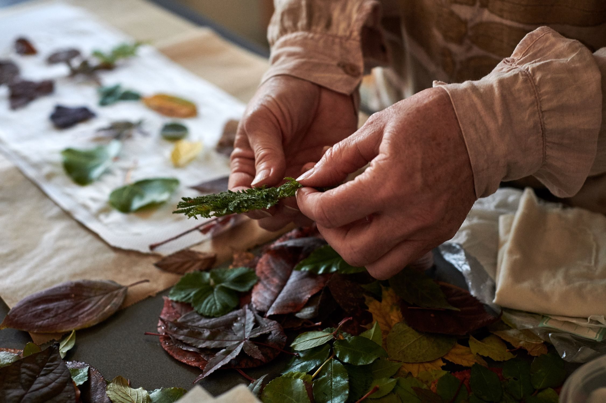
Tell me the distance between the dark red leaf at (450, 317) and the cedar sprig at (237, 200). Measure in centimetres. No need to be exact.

16

